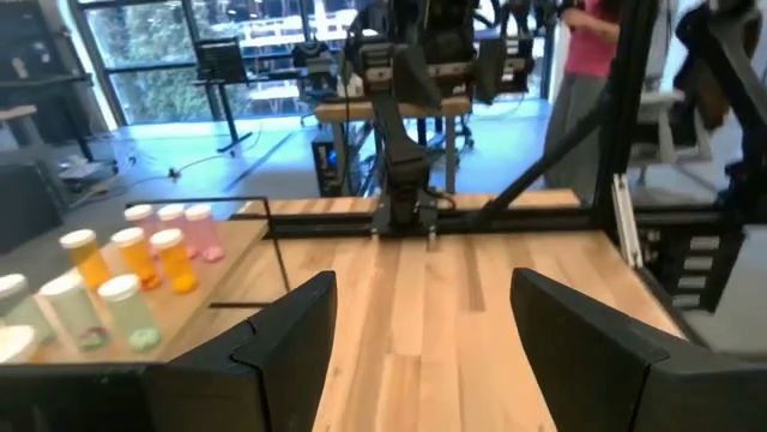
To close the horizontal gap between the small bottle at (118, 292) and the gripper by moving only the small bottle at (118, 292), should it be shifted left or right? Right
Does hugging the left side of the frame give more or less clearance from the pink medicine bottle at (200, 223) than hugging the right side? Less
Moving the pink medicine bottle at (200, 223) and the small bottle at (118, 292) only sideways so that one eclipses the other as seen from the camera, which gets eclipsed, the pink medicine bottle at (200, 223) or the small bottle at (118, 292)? The pink medicine bottle
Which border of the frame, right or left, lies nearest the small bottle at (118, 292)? Left
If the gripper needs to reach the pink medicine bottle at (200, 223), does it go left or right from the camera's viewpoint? Left
